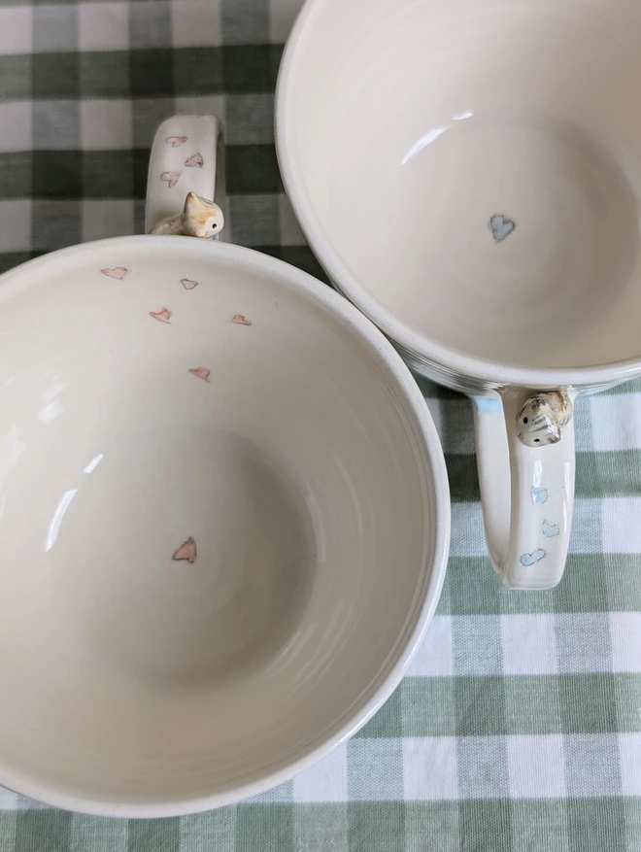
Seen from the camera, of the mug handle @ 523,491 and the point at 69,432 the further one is the point at 69,432.
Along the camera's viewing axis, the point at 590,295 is 358 millimetres out.
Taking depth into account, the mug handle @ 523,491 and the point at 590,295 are 92 millimetres apart.
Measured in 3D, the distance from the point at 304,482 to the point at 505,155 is 120 millimetres.
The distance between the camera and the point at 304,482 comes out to 348 millimetres.
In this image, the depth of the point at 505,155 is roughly 368 millimetres.
